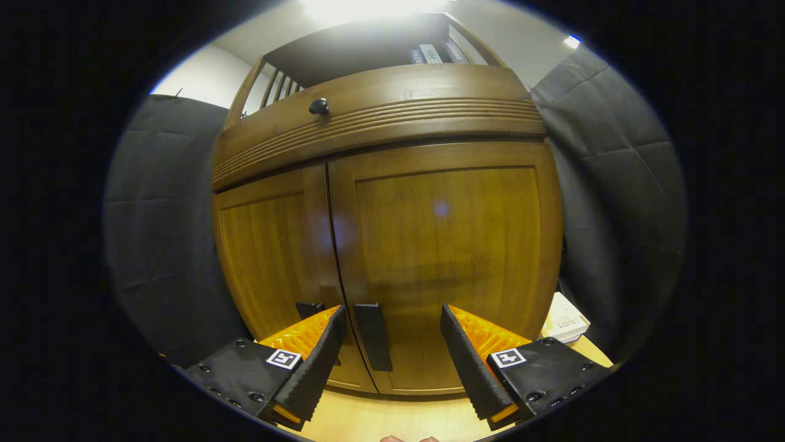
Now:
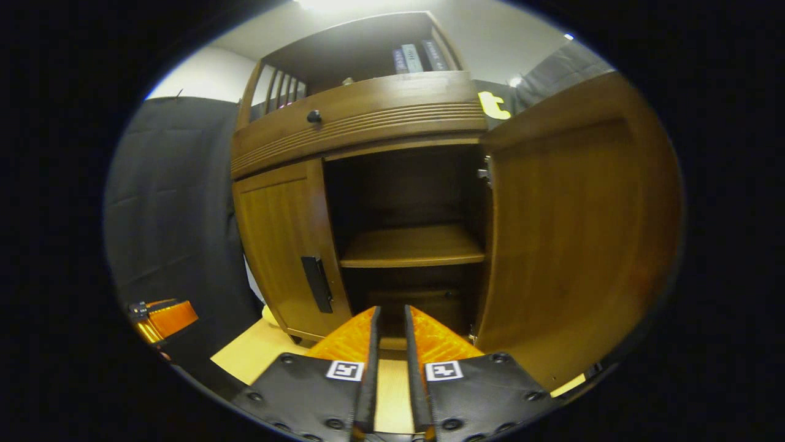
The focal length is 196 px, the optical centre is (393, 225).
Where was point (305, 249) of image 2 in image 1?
[299, 288]
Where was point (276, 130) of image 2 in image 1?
[266, 129]
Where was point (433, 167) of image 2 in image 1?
hidden
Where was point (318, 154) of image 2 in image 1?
[320, 159]
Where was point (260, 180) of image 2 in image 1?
[243, 194]
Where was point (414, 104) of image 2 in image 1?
[451, 97]
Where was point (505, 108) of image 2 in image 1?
hidden
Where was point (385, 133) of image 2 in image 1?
[416, 130]
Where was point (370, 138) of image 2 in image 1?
[395, 136]
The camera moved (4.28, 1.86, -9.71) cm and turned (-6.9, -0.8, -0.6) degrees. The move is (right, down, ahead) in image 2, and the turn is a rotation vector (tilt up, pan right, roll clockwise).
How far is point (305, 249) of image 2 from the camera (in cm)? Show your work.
Same point in image 1: (299, 288)
Lens distortion: too large to triangulate
Estimated depth ~ 36.1 cm
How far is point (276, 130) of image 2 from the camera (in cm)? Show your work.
Same point in image 1: (266, 129)
Lens distortion: too large to triangulate
Estimated depth ~ 30.9 cm
